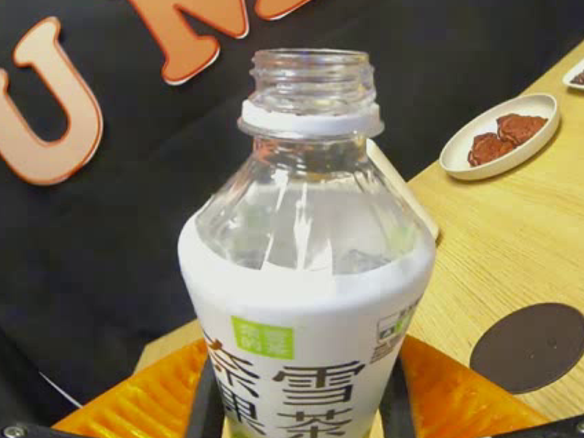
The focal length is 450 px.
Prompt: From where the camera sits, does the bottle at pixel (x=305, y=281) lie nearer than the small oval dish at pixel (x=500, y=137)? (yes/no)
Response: yes

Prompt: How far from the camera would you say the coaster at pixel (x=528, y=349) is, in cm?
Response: 30.2 cm

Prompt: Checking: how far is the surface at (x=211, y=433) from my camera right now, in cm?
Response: 10.5 cm

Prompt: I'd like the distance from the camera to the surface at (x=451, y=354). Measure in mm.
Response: 351 mm

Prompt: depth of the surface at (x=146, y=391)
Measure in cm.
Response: 11.4 cm

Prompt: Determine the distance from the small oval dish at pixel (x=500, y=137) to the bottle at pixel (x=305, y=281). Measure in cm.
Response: 62.8 cm

